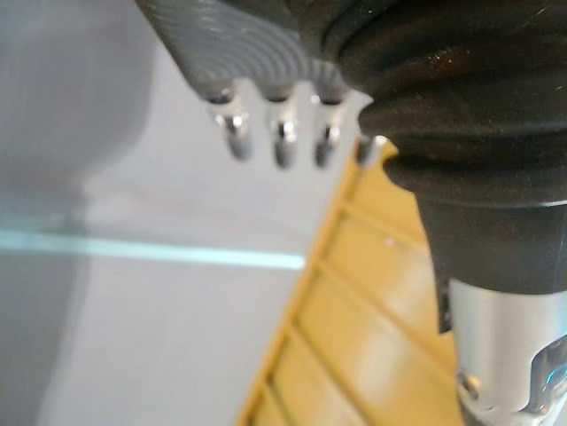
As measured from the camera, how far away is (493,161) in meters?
0.048

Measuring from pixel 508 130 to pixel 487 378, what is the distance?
0.212ft

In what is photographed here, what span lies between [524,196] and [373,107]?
1.35 inches

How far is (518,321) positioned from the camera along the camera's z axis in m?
0.062

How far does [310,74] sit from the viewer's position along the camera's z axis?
0.087 metres

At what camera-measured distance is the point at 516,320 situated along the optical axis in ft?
0.204

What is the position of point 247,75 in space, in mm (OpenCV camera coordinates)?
(-16, -55, 102)

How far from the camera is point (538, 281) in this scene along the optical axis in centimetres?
5.6

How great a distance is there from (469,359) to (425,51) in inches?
3.04

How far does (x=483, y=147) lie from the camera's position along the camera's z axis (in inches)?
1.89

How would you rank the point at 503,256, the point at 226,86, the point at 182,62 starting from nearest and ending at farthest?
the point at 503,256
the point at 182,62
the point at 226,86

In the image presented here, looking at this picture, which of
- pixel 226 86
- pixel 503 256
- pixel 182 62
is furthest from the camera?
pixel 226 86

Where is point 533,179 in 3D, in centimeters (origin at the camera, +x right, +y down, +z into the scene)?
(4.1, -0.7, 4.5)

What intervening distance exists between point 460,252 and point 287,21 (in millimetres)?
67

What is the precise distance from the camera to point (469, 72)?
0.150ft

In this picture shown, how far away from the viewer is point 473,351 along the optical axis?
72 millimetres

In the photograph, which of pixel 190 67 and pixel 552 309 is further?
pixel 190 67

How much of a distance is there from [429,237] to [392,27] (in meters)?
0.048

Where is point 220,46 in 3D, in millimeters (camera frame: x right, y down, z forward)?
(-19, -47, 73)

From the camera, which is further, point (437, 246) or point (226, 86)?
point (226, 86)

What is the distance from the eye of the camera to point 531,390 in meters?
0.069

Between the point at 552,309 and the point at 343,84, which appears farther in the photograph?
the point at 343,84

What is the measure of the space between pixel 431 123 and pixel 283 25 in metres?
0.041
